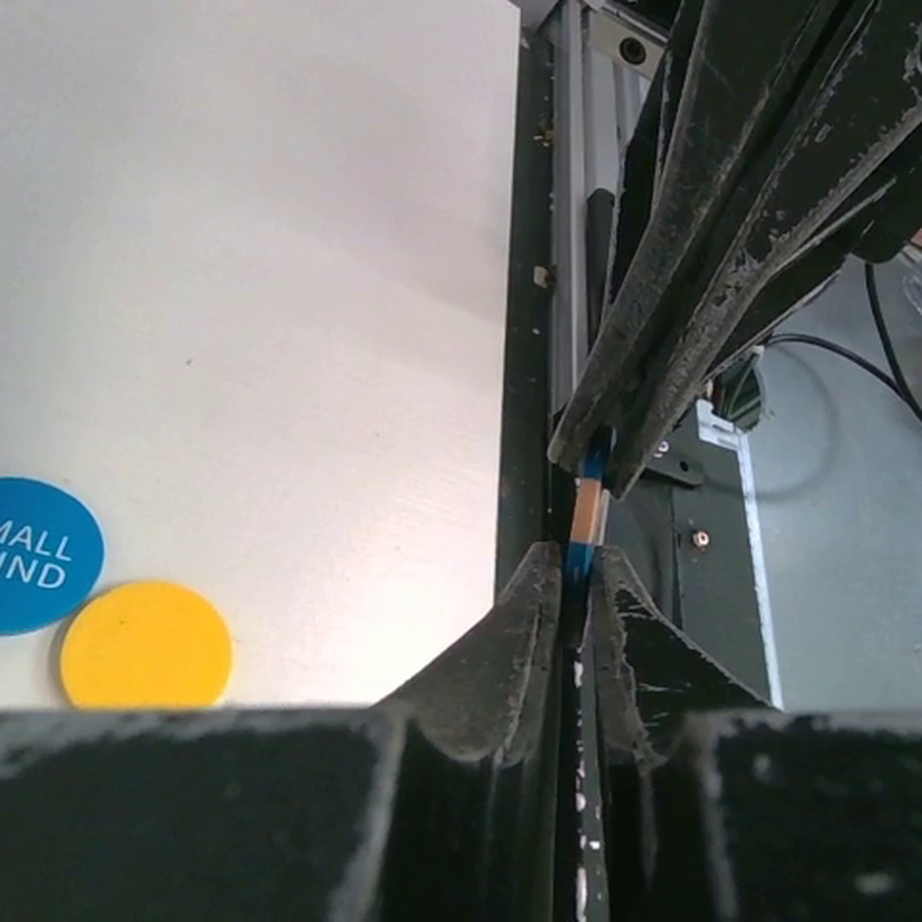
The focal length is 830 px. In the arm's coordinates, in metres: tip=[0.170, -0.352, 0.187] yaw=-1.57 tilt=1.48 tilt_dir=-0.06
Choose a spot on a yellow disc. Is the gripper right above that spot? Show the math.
Yellow disc: at (148, 638)
Going straight down, the gripper lands at: (275, 763)
Gap right in the picture ≈ -0.049 m
Gap up in the picture ≈ 0.031 m
Picture right, in the arm's axes = (cos(yaw), sin(yaw)) = (cos(-1.57), sin(-1.57)) = (0.001, -1.000)
Picture up, in the arm's axes = (-sin(yaw), cos(yaw)) = (1.000, 0.001)
Move = gap right · picture right + gap up · picture up = -0.049 · (0.001, -1.000) + 0.031 · (1.000, 0.001) = (0.031, 0.049) m
New position = tip + move = (0.170, -0.352) + (0.031, 0.049) = (0.201, -0.303) m
Length of the move = √(0.031² + 0.049²) = 0.058 m
Lined up (within 0.02 m)? 0.058 ≥ 0.02, so no
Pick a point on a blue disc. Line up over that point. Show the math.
Blue disc: at (2, 556)
Going straight down, the gripper lands at: (275, 763)
Gap right in the picture ≈ -0.095 m
Gap up in the picture ≈ 0.046 m
Picture right, in the arm's axes = (cos(yaw), sin(yaw)) = (cos(-1.57), sin(-1.57)) = (0.001, -1.000)
Picture up, in the arm's axes = (-sin(yaw), cos(yaw)) = (1.000, 0.001)
Move = gap right · picture right + gap up · picture up = -0.095 · (0.001, -1.000) + 0.046 · (1.000, 0.001) = (0.046, 0.095) m
New position = tip + move = (0.170, -0.352) + (0.046, 0.095) = (0.216, -0.257) m
Length of the move = √(0.046² + 0.095²) = 0.106 m
Lined up before the move (within 0.02 m)? 0.106 ≥ 0.02, so no
